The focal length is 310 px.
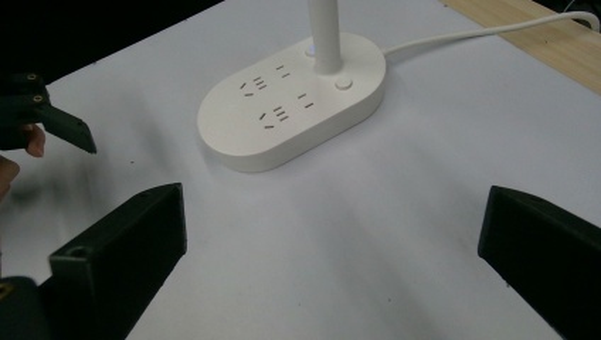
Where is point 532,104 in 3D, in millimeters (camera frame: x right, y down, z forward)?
(201, -57, 265)

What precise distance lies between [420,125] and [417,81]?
54 millimetres

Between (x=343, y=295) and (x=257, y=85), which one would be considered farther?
(x=257, y=85)

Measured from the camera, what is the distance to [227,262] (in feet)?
0.786

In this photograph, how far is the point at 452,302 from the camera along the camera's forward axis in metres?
0.201

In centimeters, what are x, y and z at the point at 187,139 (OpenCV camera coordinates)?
(-11.3, -3.0, 30.9)

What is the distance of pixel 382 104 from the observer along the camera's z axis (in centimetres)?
29.1

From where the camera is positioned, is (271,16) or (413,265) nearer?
(413,265)

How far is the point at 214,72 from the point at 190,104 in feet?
0.160

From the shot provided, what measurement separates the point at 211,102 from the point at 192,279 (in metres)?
0.155

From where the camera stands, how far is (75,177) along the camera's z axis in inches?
12.13

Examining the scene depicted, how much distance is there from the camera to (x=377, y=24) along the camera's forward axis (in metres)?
0.350

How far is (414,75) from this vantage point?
30.3 centimetres

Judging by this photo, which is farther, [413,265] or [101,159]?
[101,159]

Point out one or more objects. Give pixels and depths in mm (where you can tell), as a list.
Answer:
- slim white upright post [323,31]: 241 mm
- white cord [489,31]

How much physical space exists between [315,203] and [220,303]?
104 millimetres

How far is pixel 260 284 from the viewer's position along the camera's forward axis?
22.7cm

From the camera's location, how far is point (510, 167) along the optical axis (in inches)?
9.41
